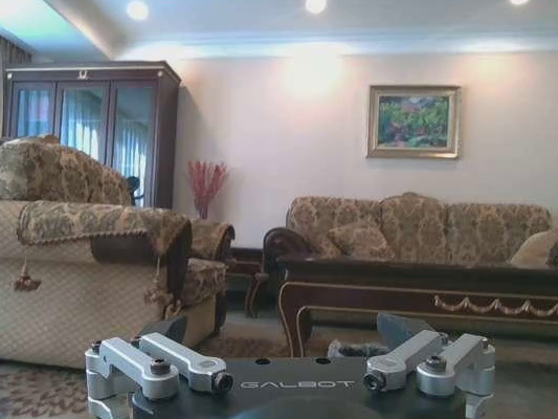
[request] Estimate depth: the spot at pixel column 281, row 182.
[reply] 12.0 ft
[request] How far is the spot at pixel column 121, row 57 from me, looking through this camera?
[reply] 12.8 ft
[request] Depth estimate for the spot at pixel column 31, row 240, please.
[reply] 4.4 ft
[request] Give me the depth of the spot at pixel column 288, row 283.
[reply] 5.3 ft
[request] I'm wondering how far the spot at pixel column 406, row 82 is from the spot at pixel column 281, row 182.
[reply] 4.5 ft
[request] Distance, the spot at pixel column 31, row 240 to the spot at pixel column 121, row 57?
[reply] 10.0 ft
